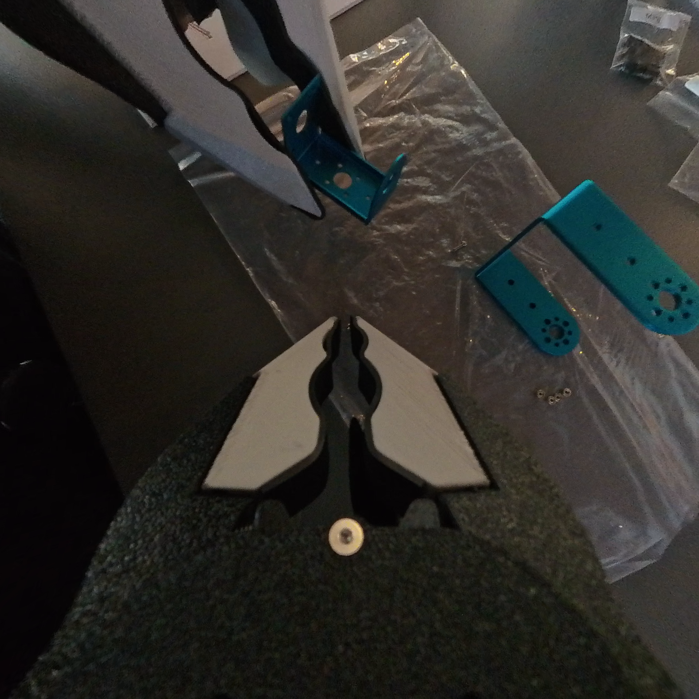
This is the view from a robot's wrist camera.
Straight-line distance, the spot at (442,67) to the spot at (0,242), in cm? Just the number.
26.8
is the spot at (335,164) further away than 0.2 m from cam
No.
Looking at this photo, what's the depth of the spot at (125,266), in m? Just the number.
0.155
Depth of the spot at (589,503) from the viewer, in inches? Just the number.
5.9
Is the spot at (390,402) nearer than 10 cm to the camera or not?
Yes.
